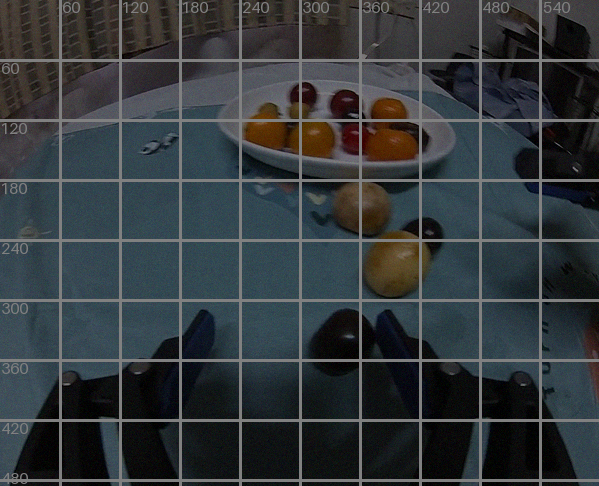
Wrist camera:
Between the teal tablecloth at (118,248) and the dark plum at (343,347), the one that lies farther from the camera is the teal tablecloth.
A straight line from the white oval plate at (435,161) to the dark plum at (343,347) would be 167 mm long.
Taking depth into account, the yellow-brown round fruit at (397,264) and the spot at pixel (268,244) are 83 mm apart.
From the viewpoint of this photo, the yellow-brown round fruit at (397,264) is 133 mm away.
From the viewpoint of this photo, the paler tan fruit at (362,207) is 170 mm away.
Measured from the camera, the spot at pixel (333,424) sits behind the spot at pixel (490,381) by 39 mm.
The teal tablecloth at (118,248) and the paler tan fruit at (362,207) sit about 179 mm from each other.
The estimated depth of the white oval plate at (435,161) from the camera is 195 mm.
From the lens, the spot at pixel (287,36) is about 824 mm away.
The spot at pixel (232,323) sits 139 mm from the camera.
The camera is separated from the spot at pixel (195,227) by 186 mm.
